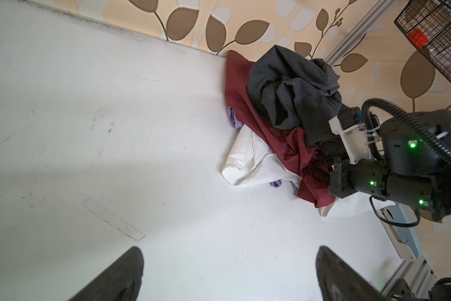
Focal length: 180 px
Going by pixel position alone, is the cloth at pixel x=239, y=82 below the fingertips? No.
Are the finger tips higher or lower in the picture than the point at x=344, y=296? Higher.
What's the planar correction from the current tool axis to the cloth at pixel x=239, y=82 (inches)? Right 1.2 inches, then up 1.5 inches.
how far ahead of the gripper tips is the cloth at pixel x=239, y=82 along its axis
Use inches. ~17.4 inches.
